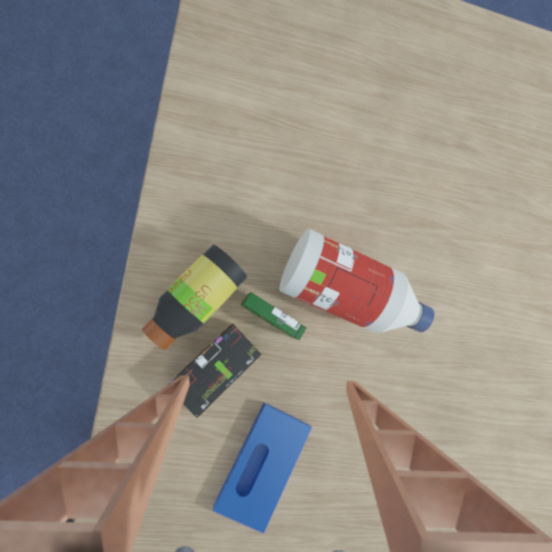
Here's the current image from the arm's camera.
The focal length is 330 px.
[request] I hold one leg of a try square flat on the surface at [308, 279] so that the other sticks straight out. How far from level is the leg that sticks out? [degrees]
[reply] 57°
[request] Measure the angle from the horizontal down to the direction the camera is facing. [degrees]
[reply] 78°
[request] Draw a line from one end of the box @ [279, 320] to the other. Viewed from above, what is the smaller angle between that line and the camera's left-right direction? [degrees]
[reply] 32°
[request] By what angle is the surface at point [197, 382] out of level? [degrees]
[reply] 0°
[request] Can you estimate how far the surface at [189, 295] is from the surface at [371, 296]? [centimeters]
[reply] 16.7 cm
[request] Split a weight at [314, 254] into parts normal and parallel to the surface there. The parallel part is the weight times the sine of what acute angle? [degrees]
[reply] 7°
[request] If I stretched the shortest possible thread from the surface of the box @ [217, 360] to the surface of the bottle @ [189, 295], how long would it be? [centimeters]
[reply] 2.0 cm
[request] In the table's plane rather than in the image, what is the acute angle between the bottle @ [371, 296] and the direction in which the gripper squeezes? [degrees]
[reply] 21°
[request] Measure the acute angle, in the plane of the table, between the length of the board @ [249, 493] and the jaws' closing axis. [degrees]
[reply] 64°
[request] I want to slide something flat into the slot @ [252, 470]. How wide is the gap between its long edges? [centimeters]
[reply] 1.6 cm
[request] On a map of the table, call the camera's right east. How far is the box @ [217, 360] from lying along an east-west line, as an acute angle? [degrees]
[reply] 43°
